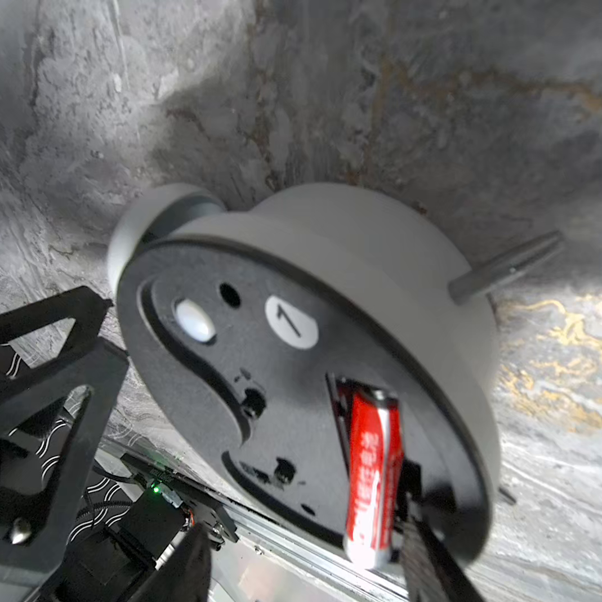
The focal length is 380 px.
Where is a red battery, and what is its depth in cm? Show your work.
Position in the image: (369, 468)
Edges: (349, 476), (398, 479)
Span in the image = √((398 - 349)² + (479 - 476)²) = 49 px
Actual span ≈ 1.3 cm
Depth = focal length · actual span / span in the image = 380 · 1.3 / 49 = 10.1 cm
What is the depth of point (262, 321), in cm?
8.7
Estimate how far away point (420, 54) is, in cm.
8.4
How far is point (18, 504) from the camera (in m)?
0.135
